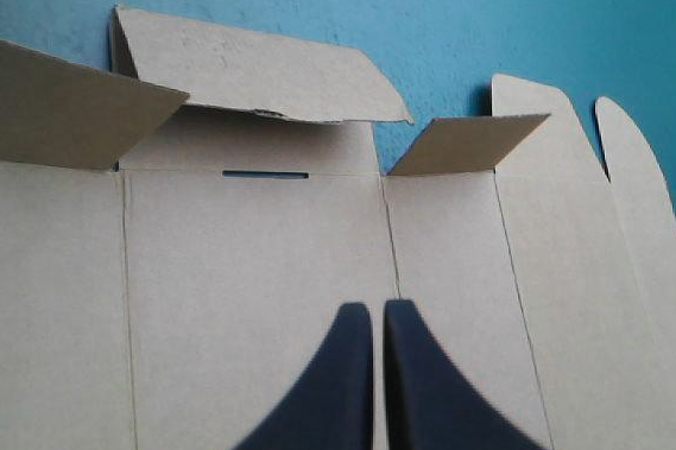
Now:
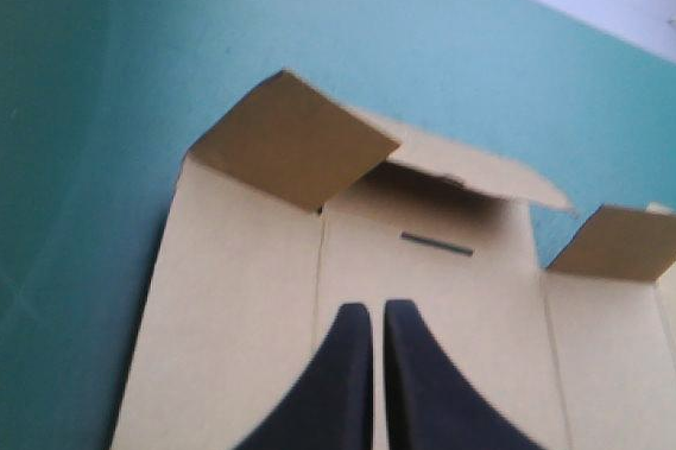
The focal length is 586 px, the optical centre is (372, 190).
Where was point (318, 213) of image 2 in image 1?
[115, 170]
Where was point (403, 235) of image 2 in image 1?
[225, 173]
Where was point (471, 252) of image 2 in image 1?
[305, 174]
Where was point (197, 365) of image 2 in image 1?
out of view
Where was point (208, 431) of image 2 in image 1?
out of view
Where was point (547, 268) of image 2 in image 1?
[387, 175]
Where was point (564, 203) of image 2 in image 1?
[400, 110]
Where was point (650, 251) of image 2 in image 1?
[486, 147]
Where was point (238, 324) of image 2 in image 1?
[29, 331]
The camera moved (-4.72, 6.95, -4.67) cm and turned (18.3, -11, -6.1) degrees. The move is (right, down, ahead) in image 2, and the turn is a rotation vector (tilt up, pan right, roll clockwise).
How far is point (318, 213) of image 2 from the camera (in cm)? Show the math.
In image 1: (115, 170)
Lens distortion: small
With the camera's turn undone = (115, 170) rotated by (-18.3, 11, 6.1) degrees = (228, 336)
Disparity in y = 336 - 213 = 123 px
Pixels from centre = 336 - 190 = 146 px
Depth = (focal length * move down - pixels from centre * move ahead) / disparity = (586 * 6.95 - 146 * (-4.67)) / 123 = (4072.7 - (-681.82)) / 123 = 4754.52 / 123 = 38.7 cm
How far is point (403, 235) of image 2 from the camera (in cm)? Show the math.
In image 1: (225, 173)
Lens distortion: small
With the camera's turn undone = (225, 173) rotated by (-18.3, 11, 6.1) degrees = (330, 353)
Disparity in y = 353 - 235 = 118 px
Pixels from centre = 353 - 190 = 163 px
Depth = (focal length * move down - pixels from centre * move ahead) / disparity = (586 * 6.95 - 163 * (-4.67)) / 118 = (4072.7 - (-761.21)) / 118 = 4833.91 / 118 = 41.0 cm
